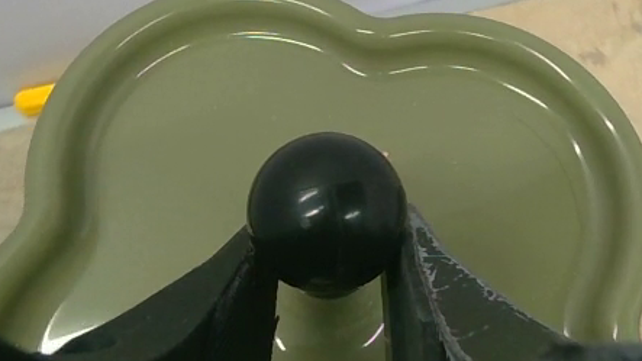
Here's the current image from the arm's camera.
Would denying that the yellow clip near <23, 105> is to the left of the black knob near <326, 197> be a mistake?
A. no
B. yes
B.
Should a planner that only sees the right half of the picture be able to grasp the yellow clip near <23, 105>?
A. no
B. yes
A.
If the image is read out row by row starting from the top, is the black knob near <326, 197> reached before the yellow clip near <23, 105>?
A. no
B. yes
A.
